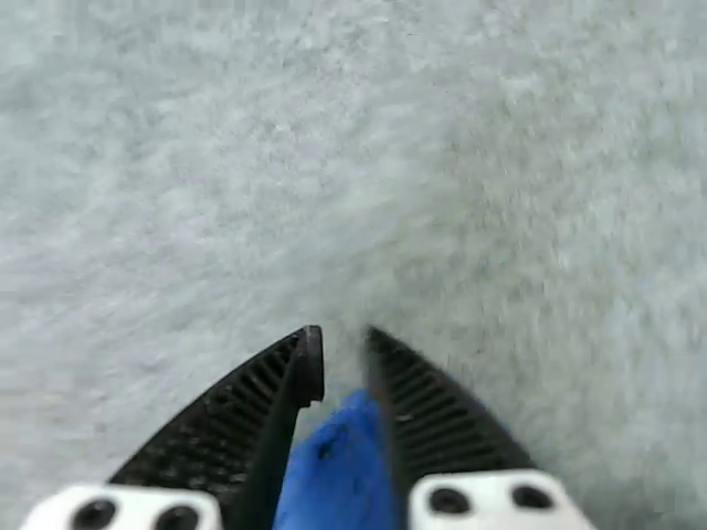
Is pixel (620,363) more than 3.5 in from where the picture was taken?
Yep.
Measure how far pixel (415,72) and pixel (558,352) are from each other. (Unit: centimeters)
Taking depth into account, pixel (415,72) and pixel (558,352) are 11 cm apart.
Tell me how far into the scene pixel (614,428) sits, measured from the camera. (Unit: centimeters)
Pixel (614,428) sits 16 cm from the camera.
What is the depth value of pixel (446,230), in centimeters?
Pixel (446,230) is at a depth of 18 cm.
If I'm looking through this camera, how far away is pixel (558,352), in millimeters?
The z-distance from the camera to pixel (558,352) is 163 mm.
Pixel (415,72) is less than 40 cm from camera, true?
Yep.
